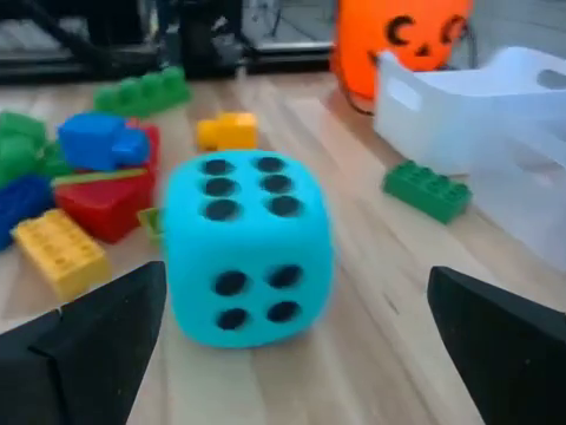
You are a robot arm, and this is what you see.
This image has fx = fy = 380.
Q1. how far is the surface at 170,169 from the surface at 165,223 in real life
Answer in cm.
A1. 18.8 cm

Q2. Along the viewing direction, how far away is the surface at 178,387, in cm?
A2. 18.7 cm

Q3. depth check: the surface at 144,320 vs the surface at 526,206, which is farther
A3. the surface at 526,206

